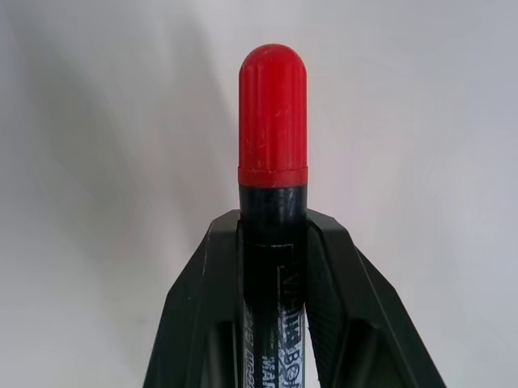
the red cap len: 3 centimetres
